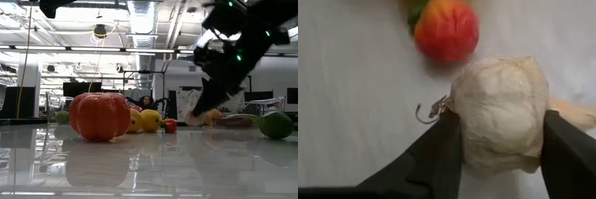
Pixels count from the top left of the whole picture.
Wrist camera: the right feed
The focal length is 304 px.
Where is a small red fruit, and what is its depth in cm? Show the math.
Position in the image: (447, 28)
Edge pixels: (420, 2), (469, 55)
Size in the image = √((469 - 420)² + (55 - 2)²) = 72 px
Physical size ≈ 3.5 cm
Depth = focal length · physical size / size in the image = 304 · 3.5 / 72 = 14.8 cm
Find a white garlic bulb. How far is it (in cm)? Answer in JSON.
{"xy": [498, 114], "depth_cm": 9.8}
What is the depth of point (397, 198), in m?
0.042
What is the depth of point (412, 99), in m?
0.154
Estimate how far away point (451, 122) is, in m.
0.095
